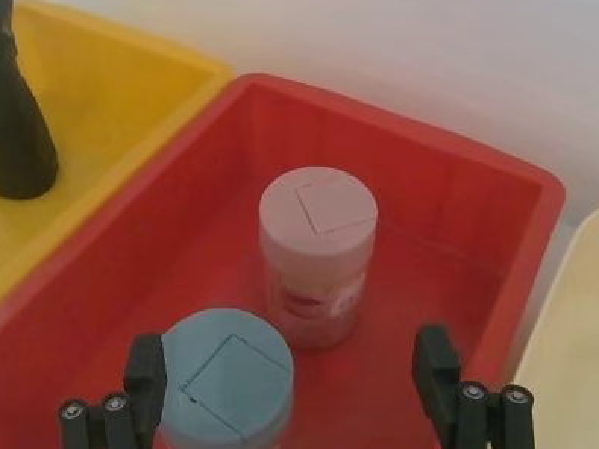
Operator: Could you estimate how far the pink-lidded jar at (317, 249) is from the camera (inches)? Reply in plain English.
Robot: From the lens, the pink-lidded jar at (317, 249) is about 9.9 inches away.
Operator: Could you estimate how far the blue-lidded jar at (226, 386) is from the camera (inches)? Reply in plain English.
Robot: From the lens, the blue-lidded jar at (226, 386) is about 8.1 inches away.
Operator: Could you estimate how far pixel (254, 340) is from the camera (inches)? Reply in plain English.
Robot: From the lens, pixel (254, 340) is about 8.6 inches away.
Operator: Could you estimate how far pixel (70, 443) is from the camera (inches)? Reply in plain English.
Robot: From the lens, pixel (70, 443) is about 5.4 inches away.
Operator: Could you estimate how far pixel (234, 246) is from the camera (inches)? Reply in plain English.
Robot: From the lens, pixel (234, 246) is about 14.1 inches away.
